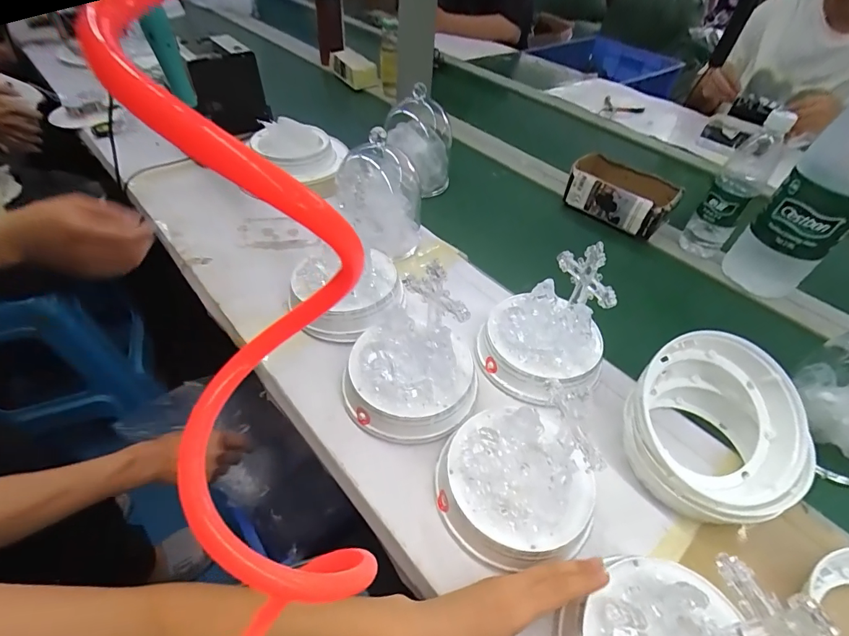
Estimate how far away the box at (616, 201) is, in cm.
76.3
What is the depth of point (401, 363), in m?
0.374
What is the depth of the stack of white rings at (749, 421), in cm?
41.5
